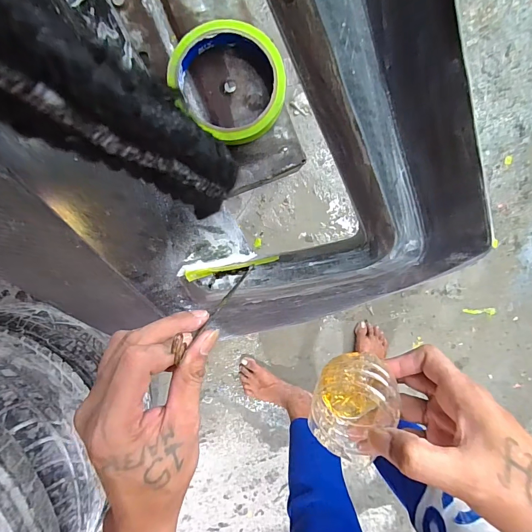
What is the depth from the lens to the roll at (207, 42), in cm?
29.3
